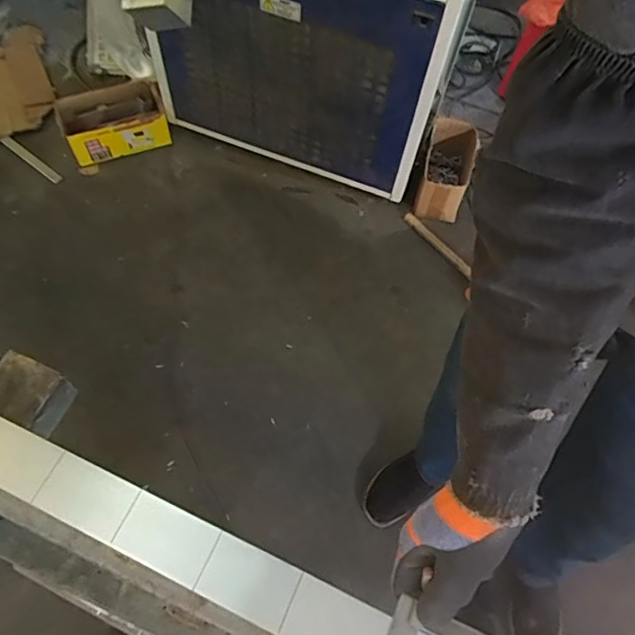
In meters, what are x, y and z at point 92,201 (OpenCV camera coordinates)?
(-0.633, -0.326, 1.437)

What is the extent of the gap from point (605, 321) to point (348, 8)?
0.944 m

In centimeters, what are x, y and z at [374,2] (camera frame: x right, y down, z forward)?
(11.2, -61.9, 100.4)

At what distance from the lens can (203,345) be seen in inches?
50.90

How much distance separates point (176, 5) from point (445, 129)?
0.802m

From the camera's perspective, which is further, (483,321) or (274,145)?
(274,145)

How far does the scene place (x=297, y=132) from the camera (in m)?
1.358

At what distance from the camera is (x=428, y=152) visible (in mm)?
1412

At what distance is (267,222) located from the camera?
1.449 metres

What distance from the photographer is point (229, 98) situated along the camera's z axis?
1.325 meters

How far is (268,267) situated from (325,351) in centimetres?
29.0

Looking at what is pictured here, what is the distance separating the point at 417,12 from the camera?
3.225 feet

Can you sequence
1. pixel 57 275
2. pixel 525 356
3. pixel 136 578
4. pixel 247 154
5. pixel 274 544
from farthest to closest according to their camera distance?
pixel 247 154 > pixel 57 275 > pixel 274 544 > pixel 136 578 > pixel 525 356

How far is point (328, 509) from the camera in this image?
111.4cm

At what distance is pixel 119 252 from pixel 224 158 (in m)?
0.428

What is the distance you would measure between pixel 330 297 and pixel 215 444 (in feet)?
1.551

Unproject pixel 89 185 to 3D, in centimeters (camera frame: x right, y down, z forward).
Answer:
(-65.2, -37.9, 146.3)

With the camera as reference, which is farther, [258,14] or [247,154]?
[247,154]

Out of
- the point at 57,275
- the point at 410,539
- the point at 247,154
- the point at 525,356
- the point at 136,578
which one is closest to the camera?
the point at 525,356

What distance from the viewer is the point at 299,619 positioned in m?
0.409

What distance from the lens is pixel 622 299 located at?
327mm
